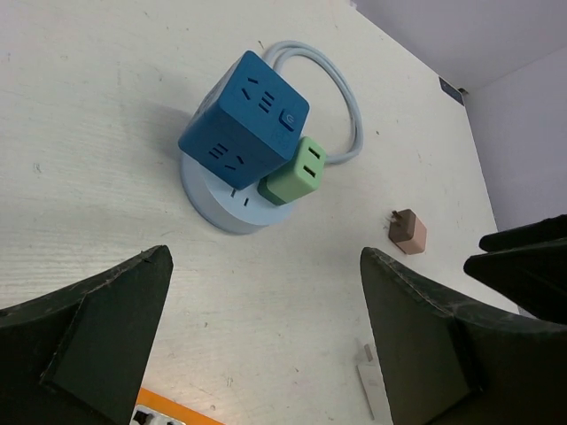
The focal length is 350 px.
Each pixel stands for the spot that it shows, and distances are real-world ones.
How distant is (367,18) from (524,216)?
19.89 inches

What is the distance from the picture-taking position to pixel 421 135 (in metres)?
0.58

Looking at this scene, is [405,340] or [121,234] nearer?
[405,340]

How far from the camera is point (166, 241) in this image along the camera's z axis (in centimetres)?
24.9

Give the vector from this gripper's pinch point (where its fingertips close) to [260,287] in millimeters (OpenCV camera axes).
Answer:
(-9, 43, 141)

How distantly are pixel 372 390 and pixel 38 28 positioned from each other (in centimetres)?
39.6

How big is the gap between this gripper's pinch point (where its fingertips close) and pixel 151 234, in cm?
12.5

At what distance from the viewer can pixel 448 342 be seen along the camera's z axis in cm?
7.2

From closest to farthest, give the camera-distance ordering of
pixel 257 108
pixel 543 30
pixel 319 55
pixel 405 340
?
pixel 405 340, pixel 257 108, pixel 319 55, pixel 543 30

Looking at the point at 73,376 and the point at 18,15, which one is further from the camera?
the point at 18,15

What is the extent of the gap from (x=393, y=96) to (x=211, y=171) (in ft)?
1.35

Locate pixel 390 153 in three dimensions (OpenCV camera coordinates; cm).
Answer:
(16.1, -8.9, 49.4)

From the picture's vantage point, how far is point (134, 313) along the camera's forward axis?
0.371ft

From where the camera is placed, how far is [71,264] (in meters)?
0.21

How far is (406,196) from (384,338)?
1.339 ft

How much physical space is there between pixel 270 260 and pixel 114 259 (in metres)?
0.13

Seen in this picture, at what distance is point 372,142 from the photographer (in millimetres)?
470

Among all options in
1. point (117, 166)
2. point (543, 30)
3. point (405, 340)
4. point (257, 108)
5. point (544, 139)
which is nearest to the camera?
point (405, 340)

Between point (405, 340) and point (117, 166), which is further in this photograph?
point (117, 166)

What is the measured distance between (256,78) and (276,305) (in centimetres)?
18.1

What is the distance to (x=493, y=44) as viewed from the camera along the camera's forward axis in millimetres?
678

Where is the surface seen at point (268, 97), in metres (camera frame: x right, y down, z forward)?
(-0.005, -0.077, 0.225)

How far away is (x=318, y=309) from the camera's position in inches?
12.87

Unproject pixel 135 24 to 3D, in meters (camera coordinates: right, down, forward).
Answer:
(-0.115, -0.156, 0.279)

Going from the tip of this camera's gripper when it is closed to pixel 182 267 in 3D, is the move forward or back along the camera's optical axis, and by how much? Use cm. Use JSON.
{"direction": "forward", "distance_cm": 10.3}

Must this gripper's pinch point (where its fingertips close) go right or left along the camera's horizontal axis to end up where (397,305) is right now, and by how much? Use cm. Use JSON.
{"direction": "right", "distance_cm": 4.1}

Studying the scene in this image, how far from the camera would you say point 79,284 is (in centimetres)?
10.0
